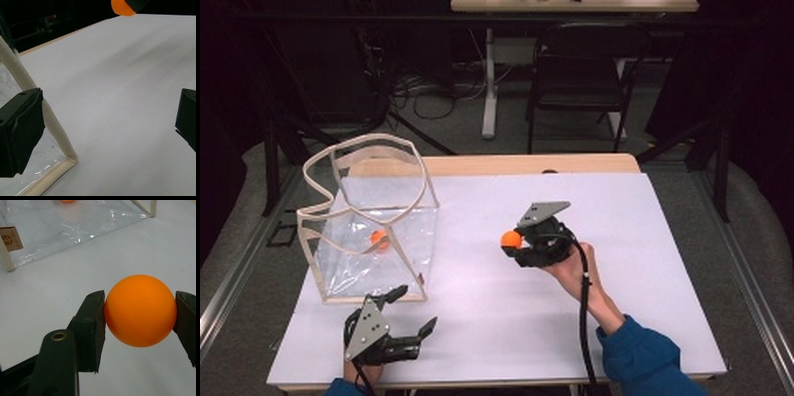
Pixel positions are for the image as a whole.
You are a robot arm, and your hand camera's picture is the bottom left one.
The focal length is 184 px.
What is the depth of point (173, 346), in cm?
20.4
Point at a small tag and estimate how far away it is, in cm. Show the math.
Pixel: (11, 239)
Endpoints: (5, 227), (16, 250)
Span in the image = √((16 - 5)² + (250 - 227)²) = 25 px
Actual span ≈ 3.0 cm
Depth = focal length × actual span / span in the image = 184 × 3.0 / 25 = 22.1 cm
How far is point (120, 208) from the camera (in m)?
0.329
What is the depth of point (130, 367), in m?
0.189
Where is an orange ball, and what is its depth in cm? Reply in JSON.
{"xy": [140, 310], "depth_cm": 8.0}
